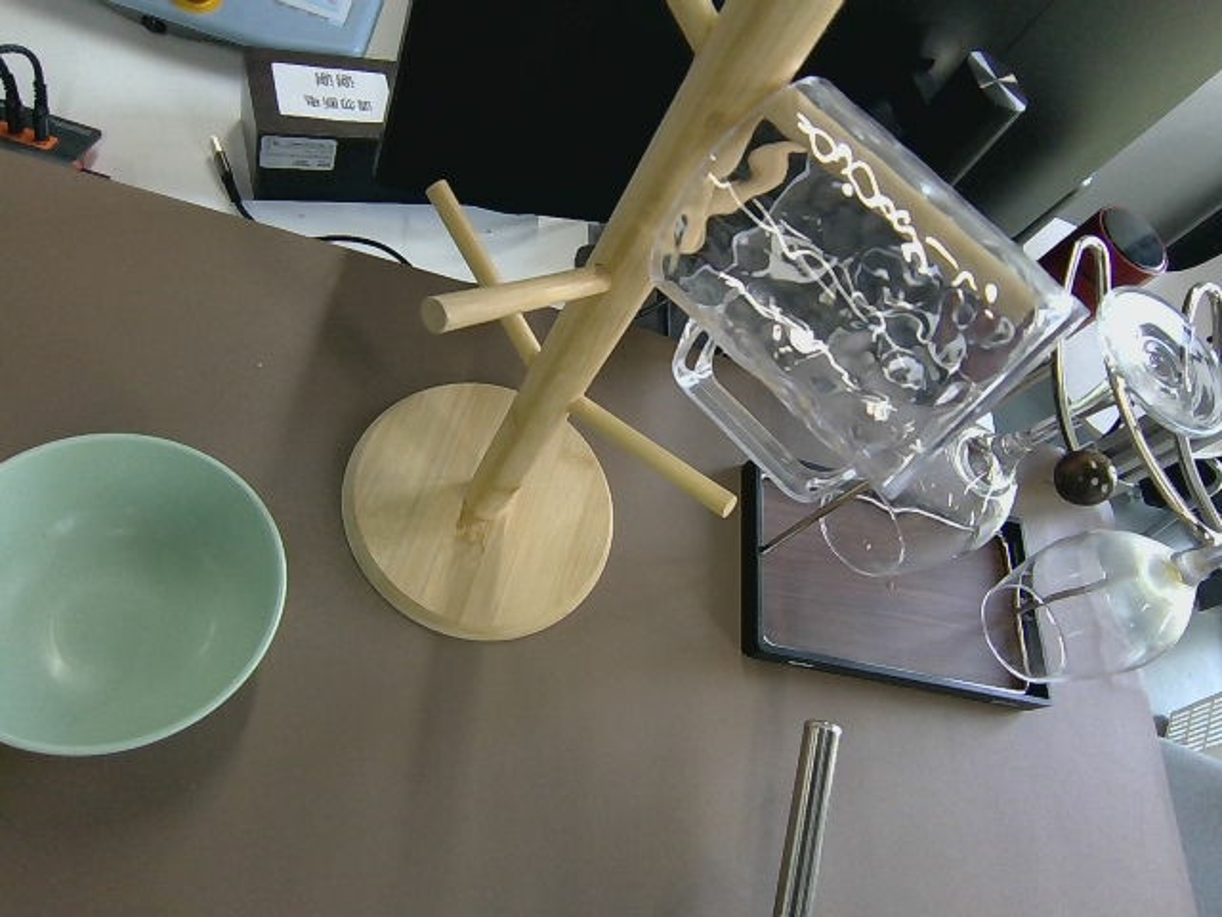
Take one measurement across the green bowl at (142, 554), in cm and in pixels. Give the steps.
True size ≈ 13.0 cm
Edges: (143, 436), (143, 744)
Apparent size = 744 − 436 = 308 px
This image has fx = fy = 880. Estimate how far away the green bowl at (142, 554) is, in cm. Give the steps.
Distance = focal length × true size ÷ apparent size = 880 × 13.0 ÷ 308 = 37.1 cm
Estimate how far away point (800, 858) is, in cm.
41.8
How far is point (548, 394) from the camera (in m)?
0.363
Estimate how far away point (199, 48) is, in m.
0.687
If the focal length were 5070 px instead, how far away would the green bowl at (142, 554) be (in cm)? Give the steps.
Distance = focal length × true size ÷ apparent size = 5070 × 13.0 ÷ 308 = 214.0 cm
